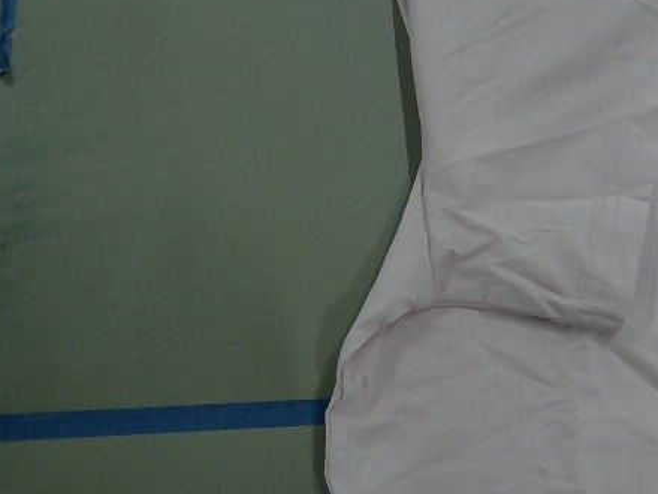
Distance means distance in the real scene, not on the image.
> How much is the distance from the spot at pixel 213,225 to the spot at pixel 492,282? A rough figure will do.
12 cm
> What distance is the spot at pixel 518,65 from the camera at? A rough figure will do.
32 cm
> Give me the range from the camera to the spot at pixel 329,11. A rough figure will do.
33 cm
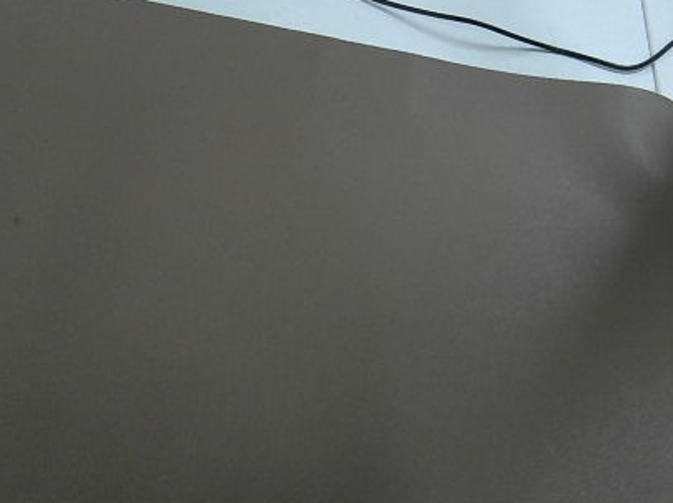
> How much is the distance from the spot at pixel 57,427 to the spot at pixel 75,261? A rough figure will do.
5 cm
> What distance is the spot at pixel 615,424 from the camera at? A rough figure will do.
24 cm
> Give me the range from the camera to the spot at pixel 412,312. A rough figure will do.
25 cm
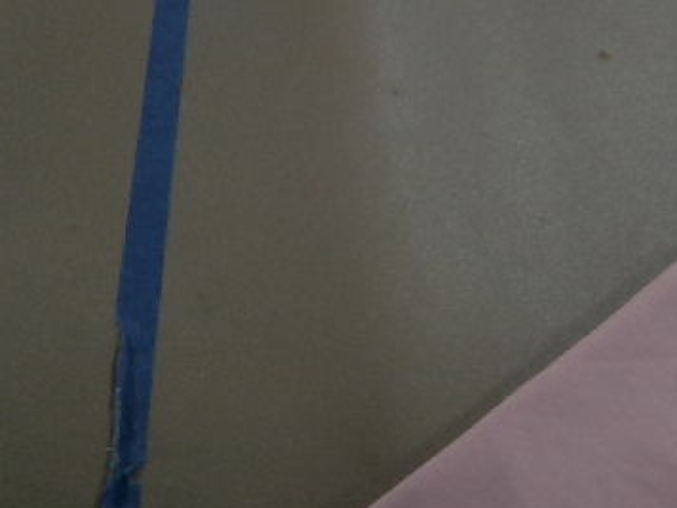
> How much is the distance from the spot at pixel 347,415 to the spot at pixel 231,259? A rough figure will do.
5 cm
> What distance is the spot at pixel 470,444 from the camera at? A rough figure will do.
20 cm
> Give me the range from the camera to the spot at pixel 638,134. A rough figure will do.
23 cm
